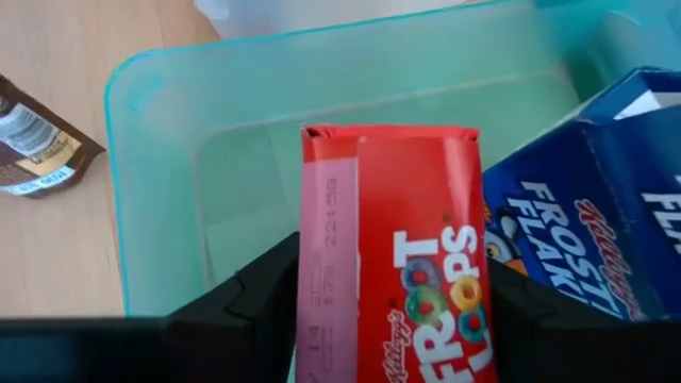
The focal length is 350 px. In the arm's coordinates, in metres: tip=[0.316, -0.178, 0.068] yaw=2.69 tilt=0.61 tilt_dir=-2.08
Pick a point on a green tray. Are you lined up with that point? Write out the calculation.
Green tray: at (160, 160)
Where the gripper would land if it went straight down: (372, 247)
Offset right in the picture ≈ -0.094 m
Offset up in the picture ≈ 0.045 m
Picture right, in the arm's axes = (cos(yaw), sin(yaw)) = (cos(2.69), sin(2.69)) = (-0.900, 0.436)
Picture up, in the arm's axes = (-sin(yaw), cos(yaw)) = (-0.436, -0.900)
Move = offset right × picture right + offset up × picture up = -0.094 × (-0.900, 0.436) + 0.045 × (-0.436, -0.900) = (0.065, -0.081) m
New position = tip + move = (0.316, -0.178) + (0.065, -0.081) = (0.381, -0.259) m
Distance to move = √(0.065² + (-0.081)²) = 0.104 m
Lined up (within 0.02 m)? 0.104 ≥ 0.02, so no
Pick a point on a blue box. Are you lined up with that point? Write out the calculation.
Blue box: at (576, 202)
Where the gripper would land if it went straight down: (372, 247)
Offset right in the picture ≈ 0.049 m
Offset up in the picture ≈ 0.009 m
Picture right, in the arm's axes = (cos(yaw), sin(yaw)) = (cos(2.69), sin(2.69)) = (-0.900, 0.436)
Picture up, in the arm's axes = (-sin(yaw), cos(yaw)) = (-0.436, -0.900)
Move = offset right × picture right + offset up × picture up = 0.049 × (-0.900, 0.436) + 0.009 × (-0.436, -0.900) = (-0.048, 0.013) m
New position = tip + move = (0.316, -0.178) + (-0.048, 0.013) = (0.268, -0.165) m
Distance to move = √((-0.048)² + 0.013²) = 0.050 m
Lined up (within 0.02 m)? 0.050 ≥ 0.02, so no
